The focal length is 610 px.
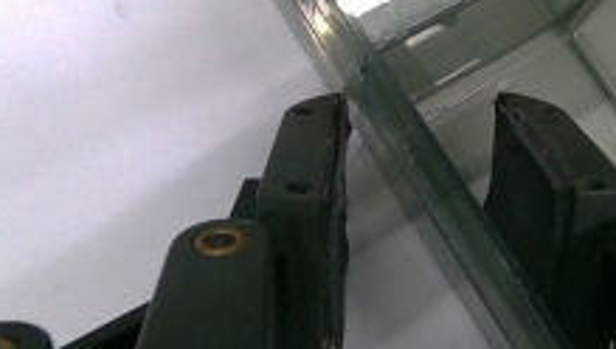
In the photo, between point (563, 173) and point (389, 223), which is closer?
point (563, 173)

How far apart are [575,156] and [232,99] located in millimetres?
65

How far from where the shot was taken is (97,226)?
112mm

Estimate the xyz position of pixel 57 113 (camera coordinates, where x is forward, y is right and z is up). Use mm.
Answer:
(116, -45, 11)

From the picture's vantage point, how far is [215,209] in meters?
0.112

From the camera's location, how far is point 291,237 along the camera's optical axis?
0.068 metres

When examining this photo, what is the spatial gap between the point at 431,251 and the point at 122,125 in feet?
0.199

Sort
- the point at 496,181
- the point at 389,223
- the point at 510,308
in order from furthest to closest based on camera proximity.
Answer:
1. the point at 389,223
2. the point at 496,181
3. the point at 510,308

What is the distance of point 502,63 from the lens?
11.4cm

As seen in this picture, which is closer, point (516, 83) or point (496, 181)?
point (496, 181)

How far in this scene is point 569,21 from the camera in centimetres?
11.0

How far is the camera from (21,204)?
11.3 cm

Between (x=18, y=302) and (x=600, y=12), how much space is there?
0.112 meters

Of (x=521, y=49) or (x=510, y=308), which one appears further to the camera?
(x=521, y=49)

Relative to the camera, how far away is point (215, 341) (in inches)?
2.04

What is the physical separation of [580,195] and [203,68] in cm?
7.6

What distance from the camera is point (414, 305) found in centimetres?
10.7

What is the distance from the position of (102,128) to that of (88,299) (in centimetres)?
3.0

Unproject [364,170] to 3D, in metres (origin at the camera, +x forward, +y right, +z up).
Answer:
(0.112, 0.011, 0.001)

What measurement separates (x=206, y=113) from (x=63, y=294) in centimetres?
3.9

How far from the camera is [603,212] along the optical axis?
0.215 ft

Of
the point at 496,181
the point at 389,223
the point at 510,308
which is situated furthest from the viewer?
the point at 389,223

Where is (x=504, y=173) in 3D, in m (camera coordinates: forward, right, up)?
(0.085, 0.028, 0.000)
